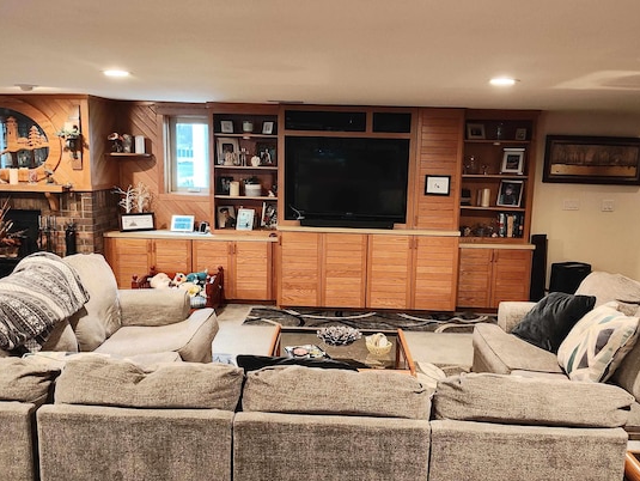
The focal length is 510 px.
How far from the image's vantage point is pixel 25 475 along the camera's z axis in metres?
1.82

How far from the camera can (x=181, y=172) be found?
6034 millimetres

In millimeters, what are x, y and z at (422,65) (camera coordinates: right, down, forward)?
(594, -1011, 2937)

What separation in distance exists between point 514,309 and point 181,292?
2.41 meters

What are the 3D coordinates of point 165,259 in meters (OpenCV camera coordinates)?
(-1.65, 0.20, 5.56)

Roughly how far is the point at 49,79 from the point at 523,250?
4640mm

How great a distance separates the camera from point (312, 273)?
5.40 metres

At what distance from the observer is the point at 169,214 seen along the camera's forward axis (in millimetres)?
5945

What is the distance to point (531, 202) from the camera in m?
5.42

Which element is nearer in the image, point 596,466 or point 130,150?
point 596,466

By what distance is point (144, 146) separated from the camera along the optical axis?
18.8ft

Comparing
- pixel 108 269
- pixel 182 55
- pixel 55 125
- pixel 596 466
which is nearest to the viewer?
pixel 596 466

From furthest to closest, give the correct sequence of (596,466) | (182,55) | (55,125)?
(55,125) > (182,55) > (596,466)

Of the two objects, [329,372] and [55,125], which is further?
[55,125]

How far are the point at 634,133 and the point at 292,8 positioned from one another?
16.6ft

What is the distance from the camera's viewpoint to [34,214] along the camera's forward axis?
5.47 m

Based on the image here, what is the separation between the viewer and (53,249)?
5461mm

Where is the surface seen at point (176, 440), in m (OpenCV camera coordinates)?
(-0.49, 0.68, 1.76)

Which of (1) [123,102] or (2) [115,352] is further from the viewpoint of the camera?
(1) [123,102]

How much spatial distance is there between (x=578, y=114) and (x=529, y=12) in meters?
4.13

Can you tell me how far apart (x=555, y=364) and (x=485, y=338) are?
0.53 meters

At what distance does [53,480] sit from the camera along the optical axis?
1813 millimetres

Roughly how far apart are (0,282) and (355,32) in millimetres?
2329
